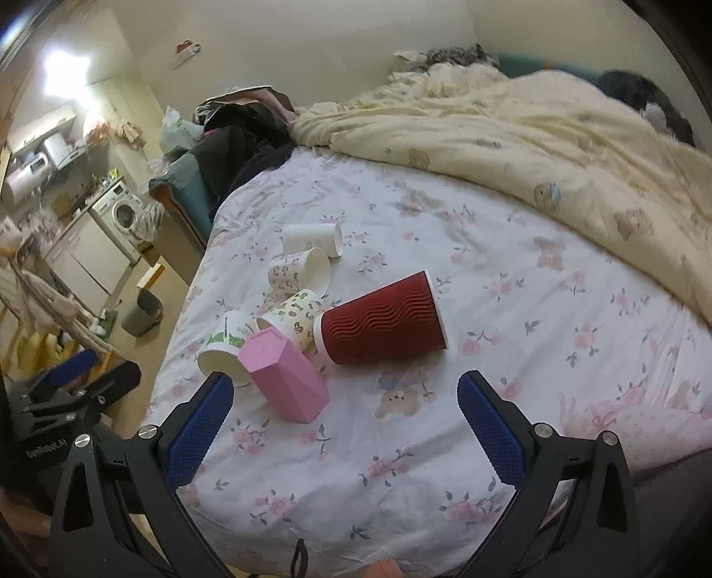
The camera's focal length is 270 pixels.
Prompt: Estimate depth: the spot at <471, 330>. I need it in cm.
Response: 28.6 centimeters

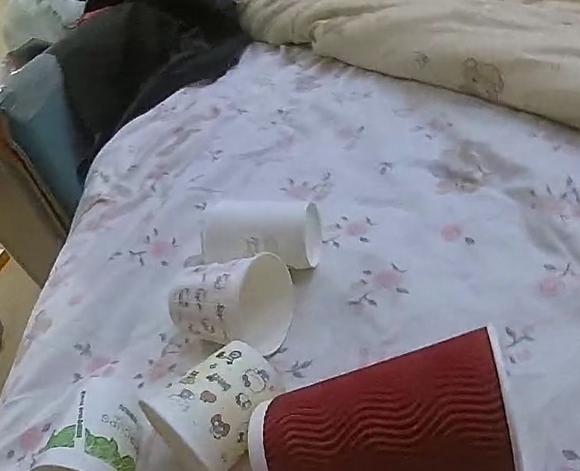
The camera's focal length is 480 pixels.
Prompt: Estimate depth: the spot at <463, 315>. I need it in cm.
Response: 30.6 centimeters

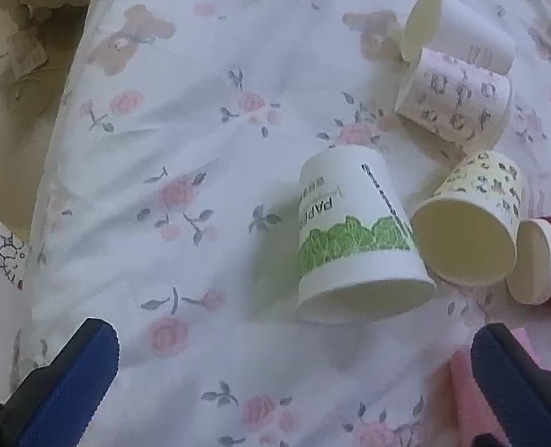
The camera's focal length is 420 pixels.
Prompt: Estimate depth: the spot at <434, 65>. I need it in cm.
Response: 25.4 centimeters

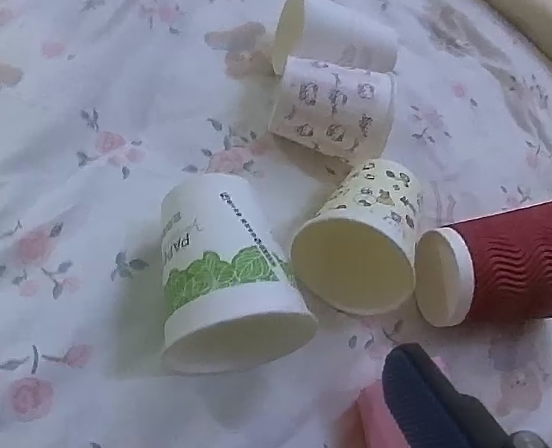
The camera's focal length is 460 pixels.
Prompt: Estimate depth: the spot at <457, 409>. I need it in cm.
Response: 8.6 centimeters

